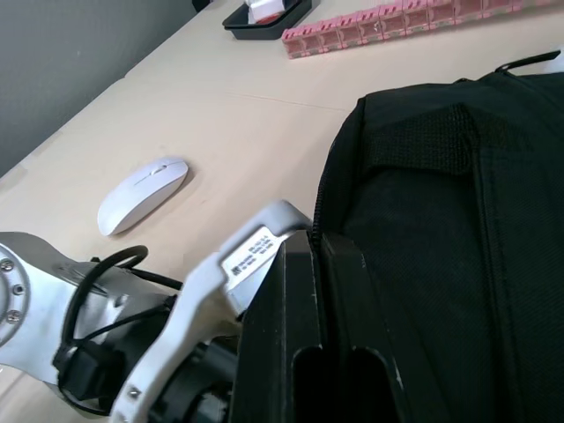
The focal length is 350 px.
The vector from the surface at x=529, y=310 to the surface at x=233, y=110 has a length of 37.6 cm.
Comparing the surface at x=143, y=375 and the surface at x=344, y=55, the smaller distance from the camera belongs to the surface at x=143, y=375.
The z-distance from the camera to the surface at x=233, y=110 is 41.3 cm.
